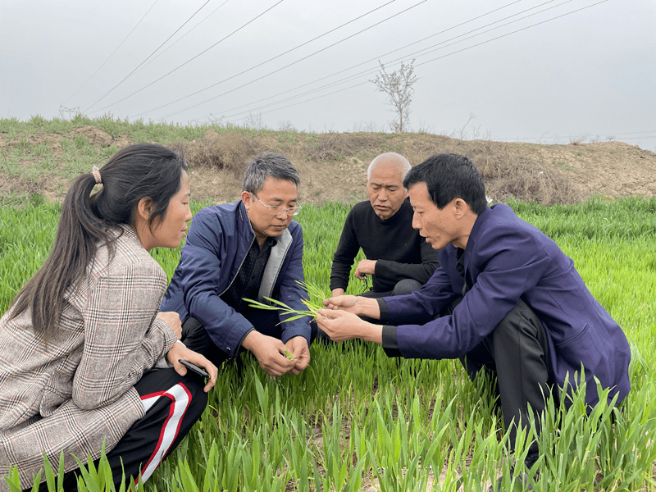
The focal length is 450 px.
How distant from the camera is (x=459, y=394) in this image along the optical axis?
216cm

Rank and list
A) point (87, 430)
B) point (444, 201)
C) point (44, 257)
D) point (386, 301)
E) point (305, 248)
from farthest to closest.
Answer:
point (305, 248), point (44, 257), point (386, 301), point (444, 201), point (87, 430)

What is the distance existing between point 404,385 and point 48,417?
62.6 inches

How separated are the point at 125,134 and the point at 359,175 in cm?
770

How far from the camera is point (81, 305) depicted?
1.37m

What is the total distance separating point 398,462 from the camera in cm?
146

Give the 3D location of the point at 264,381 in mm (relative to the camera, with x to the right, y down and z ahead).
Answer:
(-337, 720, 2395)

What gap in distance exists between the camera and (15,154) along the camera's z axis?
12312 millimetres

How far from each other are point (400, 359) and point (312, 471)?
1100mm

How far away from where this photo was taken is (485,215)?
1.97 m

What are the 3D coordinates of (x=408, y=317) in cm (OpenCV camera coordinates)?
(45, 40, 253)

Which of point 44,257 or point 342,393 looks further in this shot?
point 44,257

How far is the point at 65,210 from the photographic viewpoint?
1491 millimetres

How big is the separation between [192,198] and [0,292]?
9841 mm

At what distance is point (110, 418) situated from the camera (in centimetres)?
145

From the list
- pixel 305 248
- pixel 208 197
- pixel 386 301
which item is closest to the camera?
pixel 386 301

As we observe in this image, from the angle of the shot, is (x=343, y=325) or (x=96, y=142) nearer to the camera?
(x=343, y=325)

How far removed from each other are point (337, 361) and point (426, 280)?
3.09 ft

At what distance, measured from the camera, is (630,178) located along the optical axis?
661 inches

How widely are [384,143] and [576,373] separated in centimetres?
1567

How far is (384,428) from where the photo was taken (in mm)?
1521

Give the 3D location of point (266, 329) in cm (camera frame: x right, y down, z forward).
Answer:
(-39, 52, 284)
